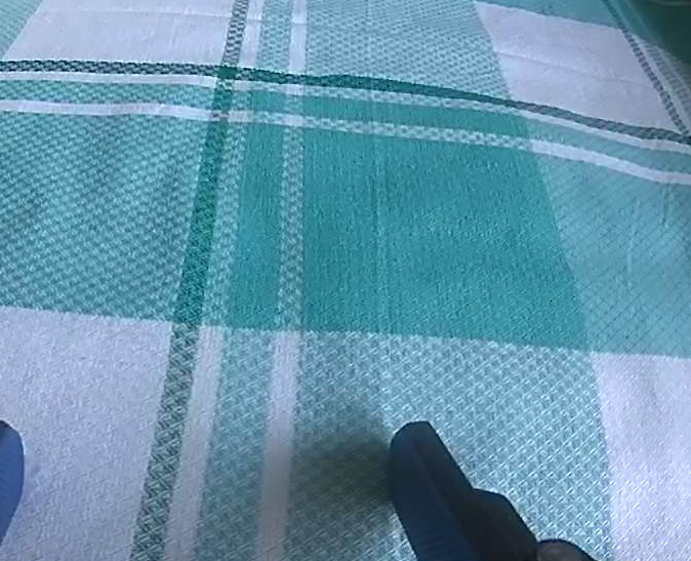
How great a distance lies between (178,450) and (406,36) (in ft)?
0.57

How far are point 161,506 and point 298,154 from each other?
10.4 centimetres

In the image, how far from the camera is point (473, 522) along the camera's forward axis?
87mm

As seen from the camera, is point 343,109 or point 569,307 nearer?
point 569,307

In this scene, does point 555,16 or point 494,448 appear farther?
point 555,16

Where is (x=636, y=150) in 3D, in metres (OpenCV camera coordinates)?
(0.107, -0.045, 0.209)

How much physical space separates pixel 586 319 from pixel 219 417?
0.10 metres

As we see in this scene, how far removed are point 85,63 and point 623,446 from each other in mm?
195

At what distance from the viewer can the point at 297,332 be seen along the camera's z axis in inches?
5.50

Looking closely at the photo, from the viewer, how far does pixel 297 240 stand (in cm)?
15.6

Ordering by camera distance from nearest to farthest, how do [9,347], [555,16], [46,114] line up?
[9,347]
[46,114]
[555,16]

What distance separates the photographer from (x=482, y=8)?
25.2 centimetres

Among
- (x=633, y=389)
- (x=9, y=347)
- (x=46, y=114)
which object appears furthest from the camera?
(x=46, y=114)

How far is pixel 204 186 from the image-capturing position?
16.2cm

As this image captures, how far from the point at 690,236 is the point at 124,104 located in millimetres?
186

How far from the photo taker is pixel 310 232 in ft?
0.52

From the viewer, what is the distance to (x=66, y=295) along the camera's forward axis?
0.13m

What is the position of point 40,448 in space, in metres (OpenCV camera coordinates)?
(-0.059, 0.034, 0.112)

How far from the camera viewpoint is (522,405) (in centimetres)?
13.8

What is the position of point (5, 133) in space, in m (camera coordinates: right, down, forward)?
(-0.098, -0.043, 0.161)

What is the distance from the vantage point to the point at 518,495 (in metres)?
0.12

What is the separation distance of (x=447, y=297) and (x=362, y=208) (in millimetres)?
34

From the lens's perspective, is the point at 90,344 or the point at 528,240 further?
the point at 528,240
